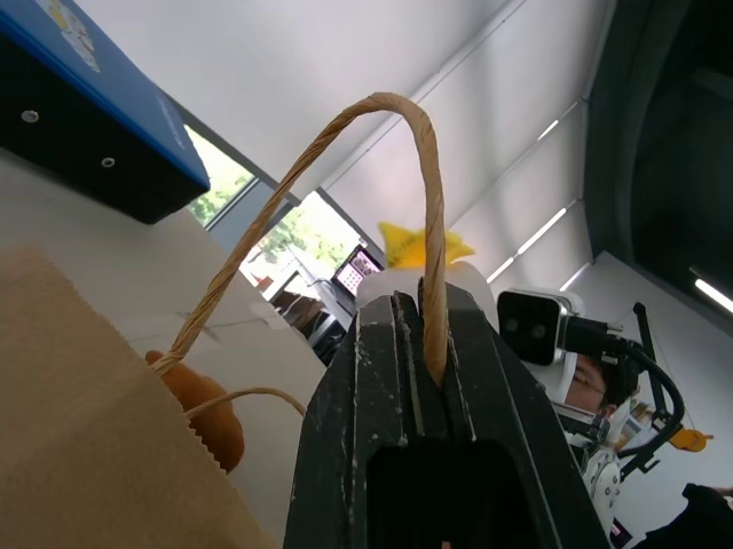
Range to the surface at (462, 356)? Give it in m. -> Roughly 0.065 m.
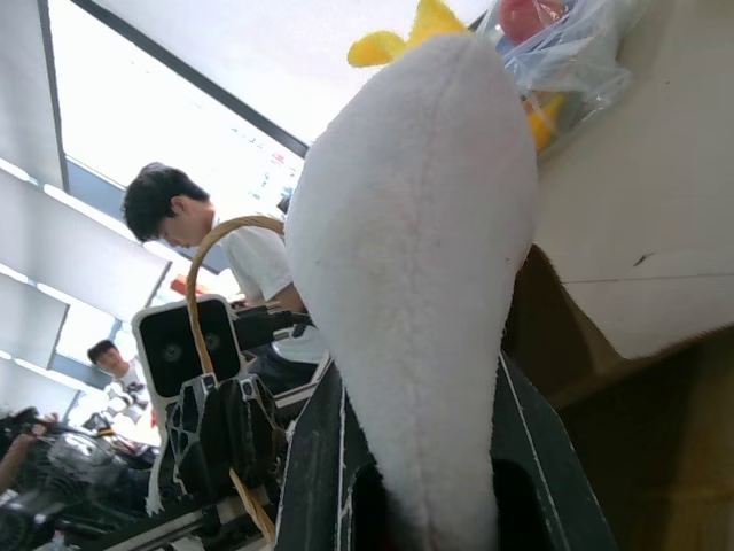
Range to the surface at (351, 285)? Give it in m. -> Roughly 0.062 m.
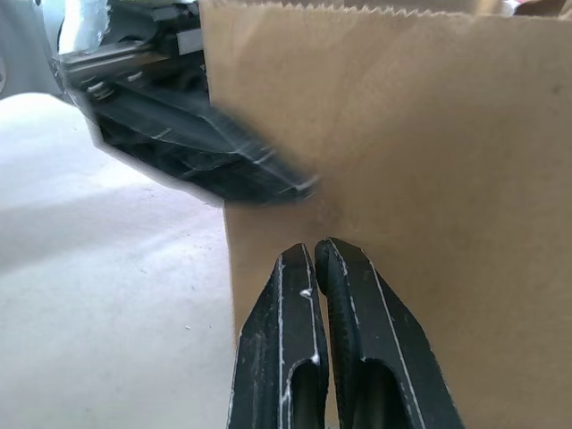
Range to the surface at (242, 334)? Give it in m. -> Roughly 0.066 m.
